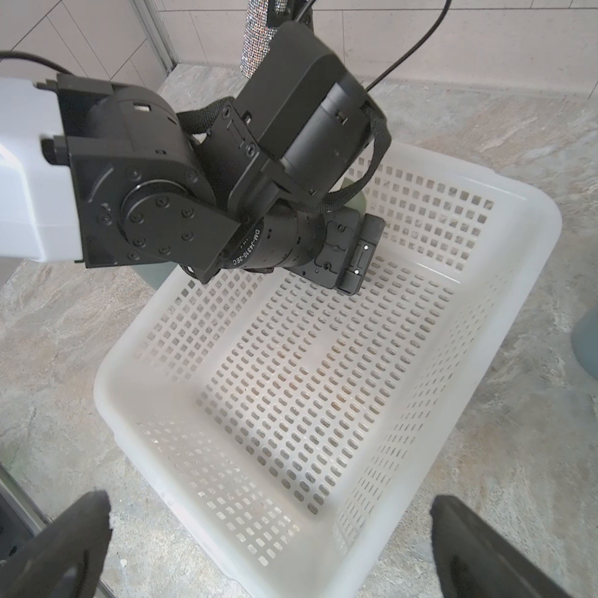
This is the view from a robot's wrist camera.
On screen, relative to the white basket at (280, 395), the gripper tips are lower.
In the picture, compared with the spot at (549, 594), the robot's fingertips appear higher.
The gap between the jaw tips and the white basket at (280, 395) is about 0.270 m.
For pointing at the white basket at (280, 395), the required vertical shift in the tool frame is down.
